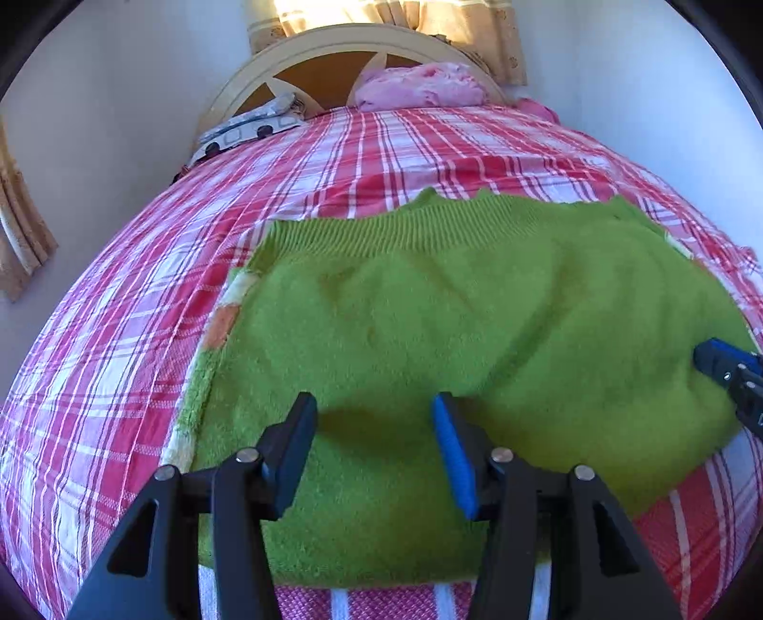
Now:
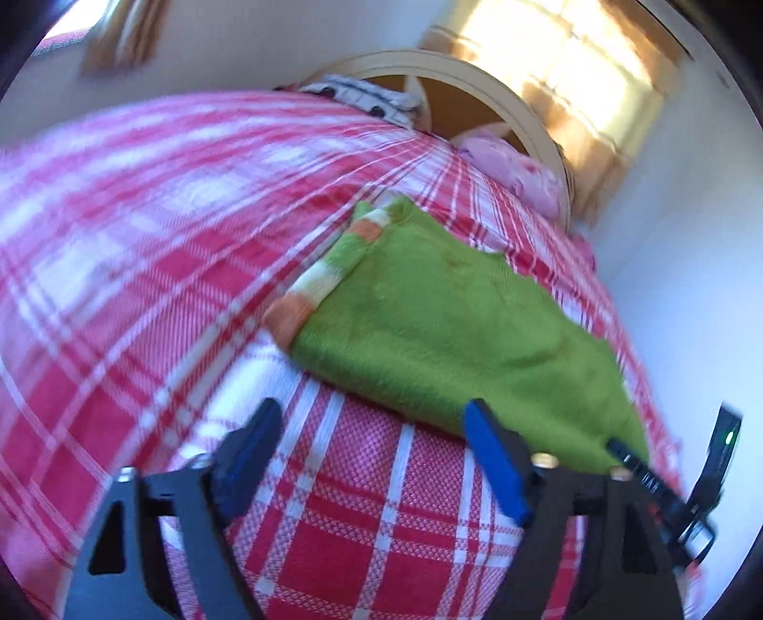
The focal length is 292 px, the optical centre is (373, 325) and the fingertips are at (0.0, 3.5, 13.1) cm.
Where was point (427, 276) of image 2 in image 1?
[306, 333]
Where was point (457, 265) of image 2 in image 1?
[350, 273]
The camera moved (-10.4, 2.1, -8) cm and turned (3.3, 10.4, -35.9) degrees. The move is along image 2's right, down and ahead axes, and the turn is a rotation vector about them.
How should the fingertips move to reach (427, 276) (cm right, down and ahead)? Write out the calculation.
Same point in image 1: (306, 333)
Lens distortion: small
With the camera's turn undone = (306, 333) rotated by (-3.3, -10.4, 35.9) degrees = (254, 290)
Shift in x = 254 - 427 = -173 px
Pixels from centre = 254 - 373 = -119 px
Depth = (focal length × move right - pixels from centre × move ahead) / shift = (292 × (-10.4) - (-119) × (-8)) / (-173) = (-3036.8 - 952) / (-173) = -3988.8 / (-173) = 23.1 cm
Right of the camera = (x - centre x) × depth / focal length = (427 - 373) × 23.1 / 292 = 4.3 cm
Down from the camera = (y - centre y) × depth / focal length = (276 - 325) × 23.1 / 292 = -3.9 cm
Offset = (right, down, depth) - fingertips = (4.3, -3.9, 23.1) - (0.0, 3.5, 13.1) = (4.3, -7.4, 10.0) cm
If I closed now, would that point be between the fingertips? no
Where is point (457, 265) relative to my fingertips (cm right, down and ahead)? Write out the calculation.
Same point in image 1: (350, 273)
Lens distortion: small
With the camera's turn undone = (350, 273) rotated by (-3.3, -10.4, 35.9) degrees = (330, 268)
Shift in x = 330 - 457 = -127 px
Pixels from centre = 330 - 373 = -43 px
Depth = (focal length × move right - pixels from centre × move ahead) / shift = (292 × (-10.4) - (-43) × (-8)) / (-127) = (-3036.8 - 344) / (-127) = -3380.8 / (-127) = 26.6 cm
Right of the camera ≈ 8.0 cm
Down from the camera ≈ -5.7 cm
Offset = (right, down, depth) - fingertips = (8.0, -5.7, 26.6) - (0.0, 3.5, 13.1) = (8.0, -9.2, 13.5) cm
If I closed now, would that point be between the fingertips? no
